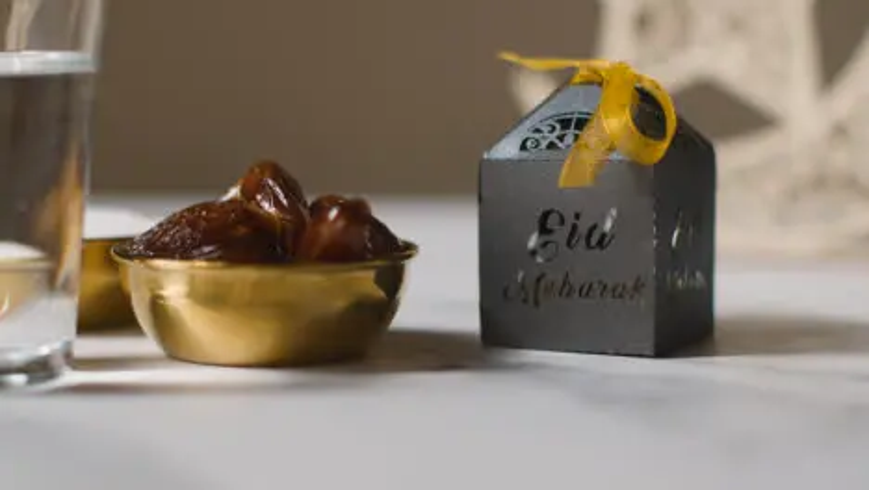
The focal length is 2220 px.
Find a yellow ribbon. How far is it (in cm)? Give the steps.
Position in the image: (608, 116)
Endpoints: (557, 58), (645, 164)
Span in pixels = sqrt((645 - 557)^2 + (164 - 58)^2) = 138 px
True span: about 3.8 cm
Distance = focal length * true span / span in pixels = 2220 * 3.8 / 138 = 61.1 cm
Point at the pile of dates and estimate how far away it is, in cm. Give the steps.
Position in the image: (270, 227)
Endpoints: (129, 244), (385, 225)
Span in pixels = sqrt((385 - 129)^2 + (244 - 225)^2) = 257 px
True span: about 7.0 cm
Distance = focal length * true span / span in pixels = 2220 * 7.0 / 257 = 60.5 cm
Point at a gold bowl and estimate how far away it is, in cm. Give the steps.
Position in the image: (264, 309)
Endpoints: (134, 309), (398, 305)
Span in pixels = sqrt((398 - 134)^2 + (309 - 305)^2) = 264 px
True span: about 7.2 cm
Distance = focal length * true span / span in pixels = 2220 * 7.2 / 264 = 60.5 cm
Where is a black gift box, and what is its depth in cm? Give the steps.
Position in the image: (595, 238)
Endpoints: (498, 143), (699, 340)
Span in pixels = sqrt((699 - 498)^2 + (340 - 143)^2) = 281 px
True span: about 8.0 cm
Distance = focal length * true span / span in pixels = 2220 * 8.0 / 281 = 63.2 cm
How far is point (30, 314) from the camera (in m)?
0.58
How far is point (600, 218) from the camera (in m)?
0.62
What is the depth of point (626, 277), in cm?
62.2
